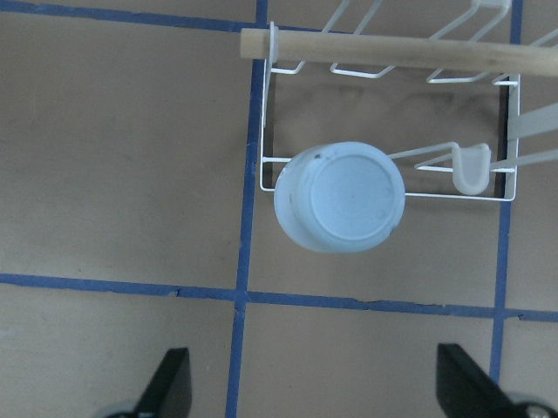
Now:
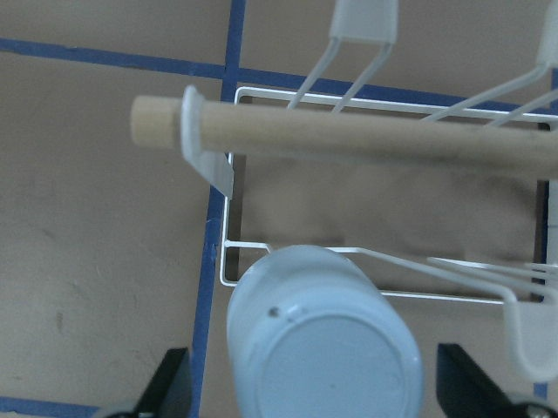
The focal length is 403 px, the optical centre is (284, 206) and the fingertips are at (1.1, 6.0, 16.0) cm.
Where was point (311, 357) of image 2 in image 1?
[340, 179]
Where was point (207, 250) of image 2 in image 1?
[249, 167]
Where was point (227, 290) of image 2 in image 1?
[265, 195]
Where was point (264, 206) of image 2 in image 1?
[290, 132]
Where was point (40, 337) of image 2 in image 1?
[126, 235]
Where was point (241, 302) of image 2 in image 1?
[294, 163]
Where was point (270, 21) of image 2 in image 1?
out of view
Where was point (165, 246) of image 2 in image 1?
[216, 164]
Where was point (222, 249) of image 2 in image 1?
[261, 163]
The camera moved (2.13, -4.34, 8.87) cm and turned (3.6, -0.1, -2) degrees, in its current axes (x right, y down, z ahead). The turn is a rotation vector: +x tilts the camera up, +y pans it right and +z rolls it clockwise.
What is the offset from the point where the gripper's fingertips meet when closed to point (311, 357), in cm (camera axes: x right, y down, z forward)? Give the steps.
In image 1: (340, 179)
Lens distortion: small
Corrected for the turn = (340, 179) rotated by (-3.6, 0.1, 2) degrees = (341, 206)
Disparity in y = 206 - 357 = -151 px
Pixels from centre = 206 - 206 = 0 px
Depth = (focal length * move down - pixels from centre * move ahead) / disparity = (403 * (-4.34) - 0 * 8.87) / (-151) = (-1749.02 - 0) / (-151) = -1749.02 / (-151) = 11.6 cm
Right of the camera = (x - centre x) * depth / focal length = (311 - 284) * 11.6 / 403 = 0.8 cm
Down from the camera = (y - centre y) * depth / focal length = (357 - 206) * 11.6 / 403 = 4.3 cm
Offset = (right, down, depth) - fingertips = (0.8, 4.3, 11.6) - (1.1, 6.0, 16.0) = (-0.3, -1.7, -4.4) cm
Between the fingers? no
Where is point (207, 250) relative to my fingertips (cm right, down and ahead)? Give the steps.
In image 1: (249, 167)
Lens distortion: small
Corrected for the turn = (249, 167) rotated by (-3.6, 0.1, 2) degrees = (251, 191)
Disparity in y = 191 - 250 = -59 px
Pixels from centre = 191 - 206 = -15 px
Depth = (focal length * move down - pixels from centre * move ahead) / disparity = (403 * (-4.34) - (-15) * 8.87) / (-59) = (-1749.02 - (-133.05)) / (-59) = -1615.97 / (-59) = 27.4 cm
Right of the camera = (x - centre x) * depth / focal length = (207 - 284) * 27.4 / 403 = -5.2 cm
Down from the camera = (y - centre y) * depth / focal length = (250 - 206) * 27.4 / 403 = 3.0 cm
Offset = (right, down, depth) - fingertips = (-5.2, 3.0, 27.4) - (1.1, 6.0, 16.0) = (-6.3, -3.0, 11.4) cm
Between the fingers? no
